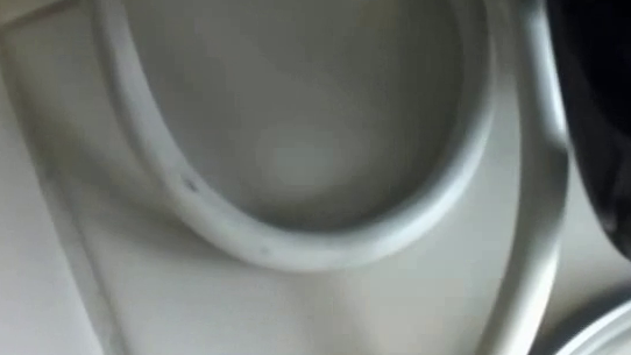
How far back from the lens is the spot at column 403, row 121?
24.5 centimeters

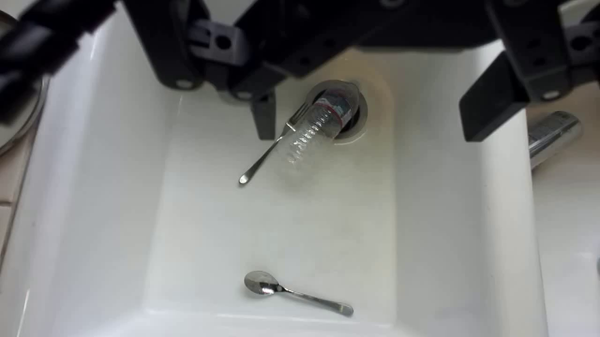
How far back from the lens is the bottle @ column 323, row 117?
31.9 centimeters

